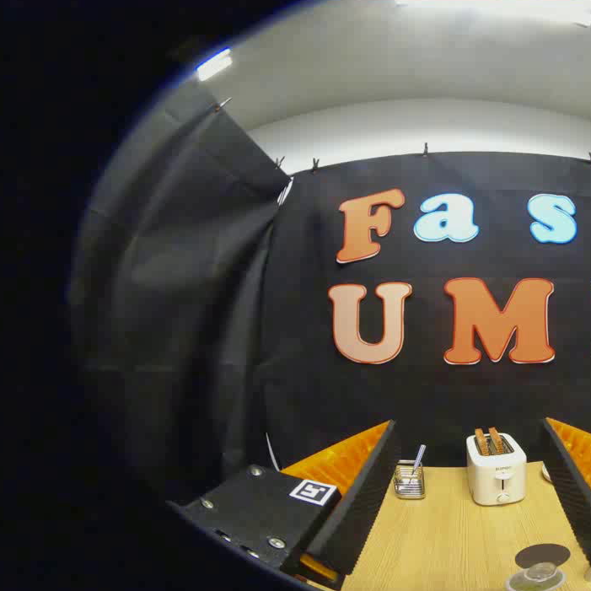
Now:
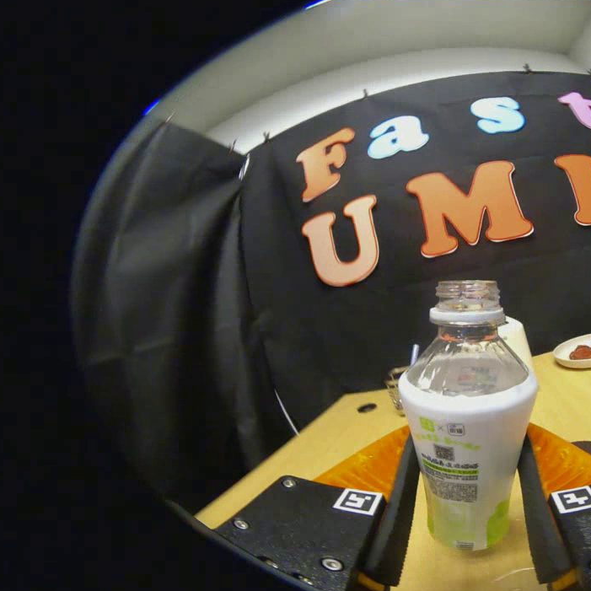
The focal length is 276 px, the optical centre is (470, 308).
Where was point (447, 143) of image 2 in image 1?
[495, 243]
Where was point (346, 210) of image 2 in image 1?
[378, 290]
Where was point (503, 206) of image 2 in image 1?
[533, 329]
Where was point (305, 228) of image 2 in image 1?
[332, 292]
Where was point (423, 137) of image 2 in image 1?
[473, 229]
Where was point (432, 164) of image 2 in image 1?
[475, 264]
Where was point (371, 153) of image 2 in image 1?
[417, 230]
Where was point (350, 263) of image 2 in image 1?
[371, 344]
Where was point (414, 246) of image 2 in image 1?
[438, 349]
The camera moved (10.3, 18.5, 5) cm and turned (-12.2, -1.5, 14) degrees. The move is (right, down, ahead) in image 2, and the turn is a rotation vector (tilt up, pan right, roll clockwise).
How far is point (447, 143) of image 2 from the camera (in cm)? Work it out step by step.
In image 1: (495, 243)
Lens distortion: too large to triangulate
Depth ≈ 76.5 cm
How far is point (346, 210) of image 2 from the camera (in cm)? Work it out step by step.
In image 1: (378, 290)
Lens distortion: too large to triangulate
Depth ≈ 77.7 cm
